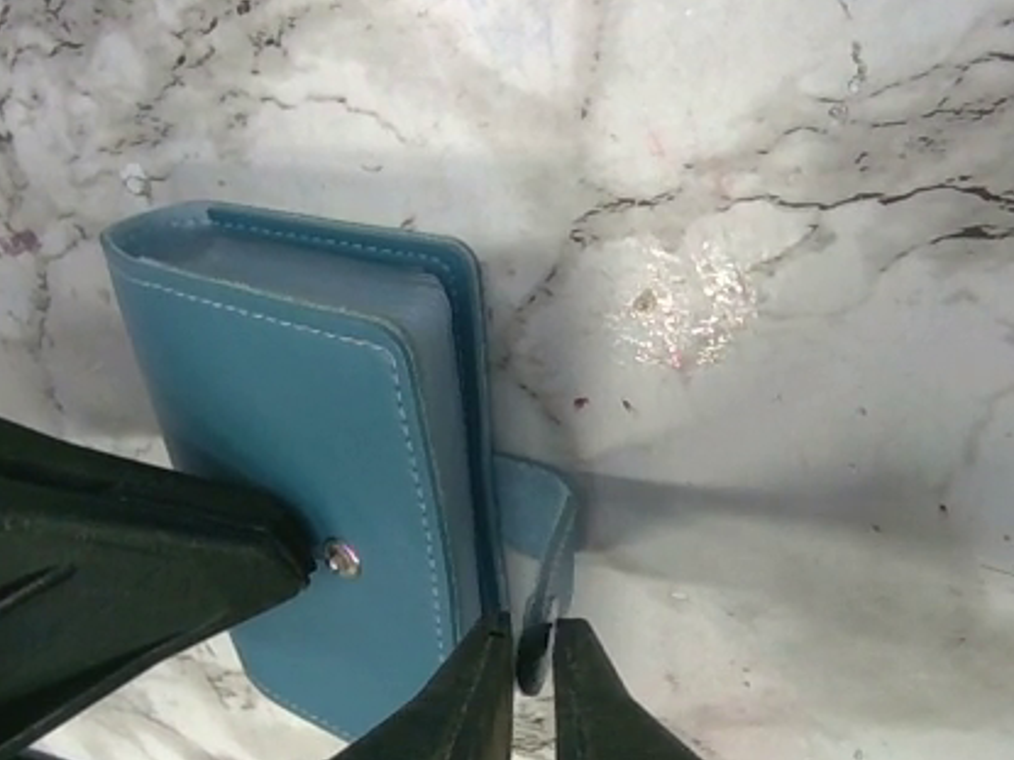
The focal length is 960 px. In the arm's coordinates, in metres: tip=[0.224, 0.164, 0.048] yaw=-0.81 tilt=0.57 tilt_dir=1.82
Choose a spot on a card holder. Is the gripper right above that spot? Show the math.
Card holder: at (311, 360)
Where the gripper would land: (635, 521)
Error right in the picture ≈ -0.040 m
Error up in the picture ≈ 0.038 m
Picture right, in the arm's axes = (cos(yaw), sin(yaw)) = (cos(-0.81), sin(-0.81)) = (0.689, -0.724)
Picture up, in the arm's axes = (-sin(yaw), cos(yaw)) = (0.724, 0.689)
Move = error right · picture right + error up · picture up = -0.040 · (0.689, -0.724) + 0.038 · (0.724, 0.689) = (0.000, 0.055) m
Target = tip + move = (0.224, 0.164) + (0.000, 0.055) = (0.224, 0.219) m
Length of the move = √(0.000² + 0.055²) = 0.055 m
Lined up (within 0.02 m)? 0.055 ≥ 0.02, so no
